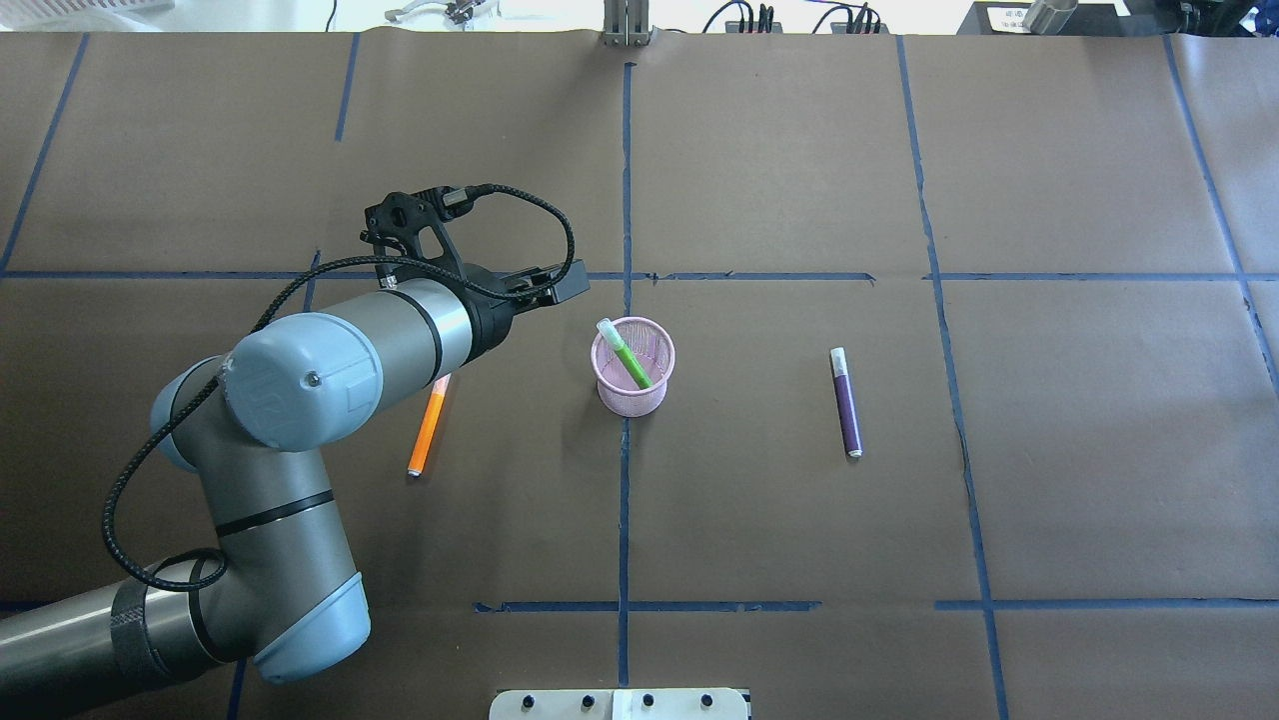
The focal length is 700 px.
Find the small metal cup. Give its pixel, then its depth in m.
(1047, 17), 1.074 m
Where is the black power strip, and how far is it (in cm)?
(745, 23), 113.5 cm
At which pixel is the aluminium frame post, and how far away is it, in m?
(626, 22), 0.992 m
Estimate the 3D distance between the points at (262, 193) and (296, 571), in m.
0.665
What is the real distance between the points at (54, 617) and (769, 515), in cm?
62.3
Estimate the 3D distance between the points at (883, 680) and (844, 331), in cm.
39.6
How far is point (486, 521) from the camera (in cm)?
78.9
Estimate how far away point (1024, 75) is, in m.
1.022
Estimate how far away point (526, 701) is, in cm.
71.0
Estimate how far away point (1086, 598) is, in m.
0.765
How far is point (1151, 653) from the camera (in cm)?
74.4
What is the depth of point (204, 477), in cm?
45.2
